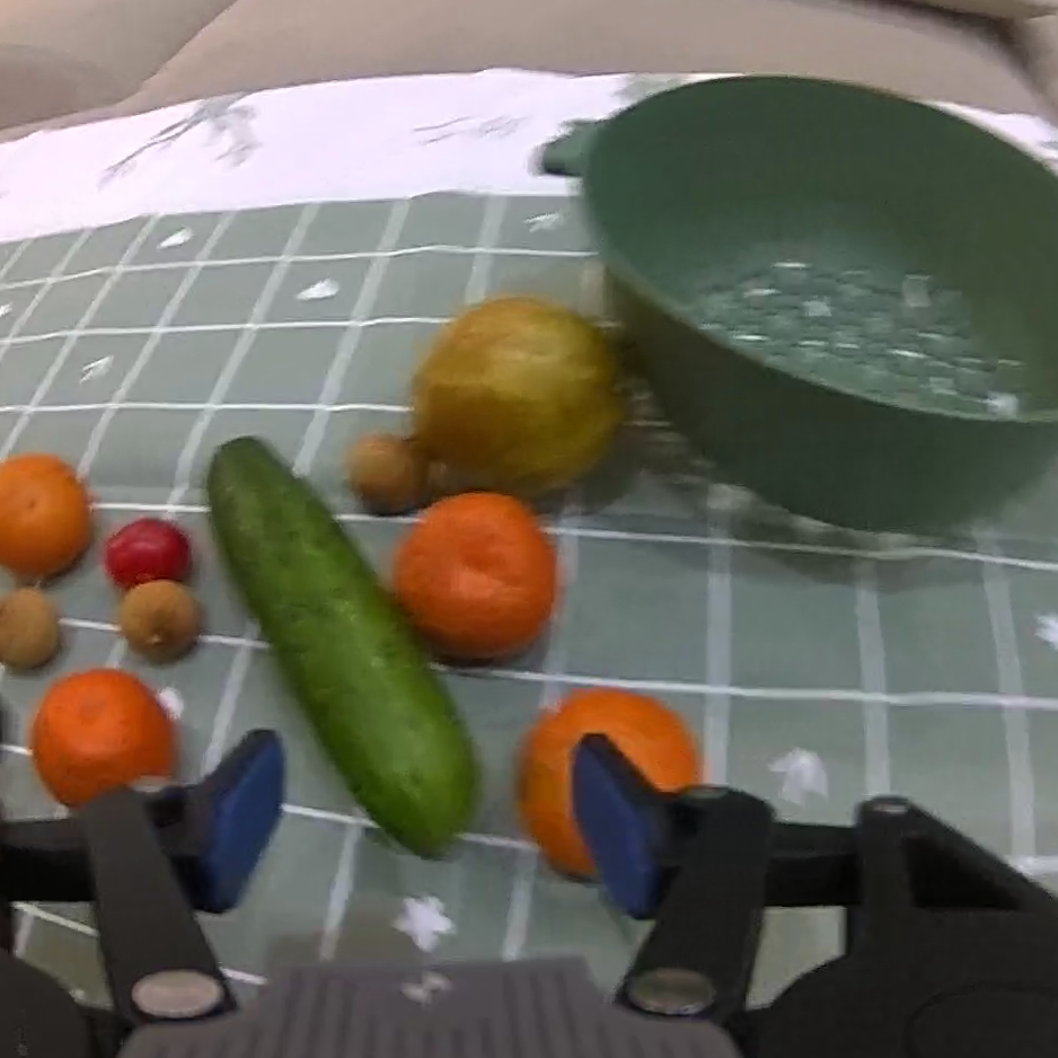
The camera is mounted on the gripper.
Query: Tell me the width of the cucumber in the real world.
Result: Approx. 3.6 centimetres
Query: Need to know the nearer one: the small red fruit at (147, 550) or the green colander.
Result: The small red fruit
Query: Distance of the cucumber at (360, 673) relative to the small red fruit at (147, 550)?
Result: Approx. 9.8 centimetres
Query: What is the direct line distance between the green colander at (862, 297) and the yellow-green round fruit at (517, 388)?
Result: Approx. 18.7 centimetres
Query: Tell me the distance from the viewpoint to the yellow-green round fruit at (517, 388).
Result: Approx. 23.7 centimetres
